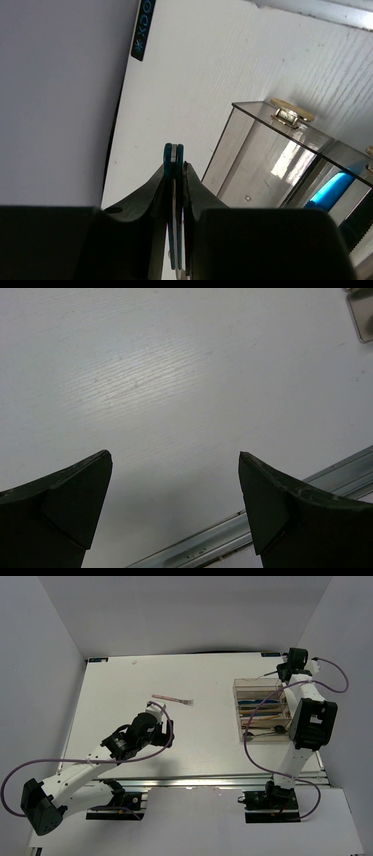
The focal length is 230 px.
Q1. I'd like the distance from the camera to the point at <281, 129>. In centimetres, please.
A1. It's roughly 17.8cm from the lens.

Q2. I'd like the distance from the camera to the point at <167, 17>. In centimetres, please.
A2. It's roughly 31.3cm from the lens.

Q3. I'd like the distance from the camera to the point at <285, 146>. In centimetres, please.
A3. It's roughly 23.8cm from the lens.

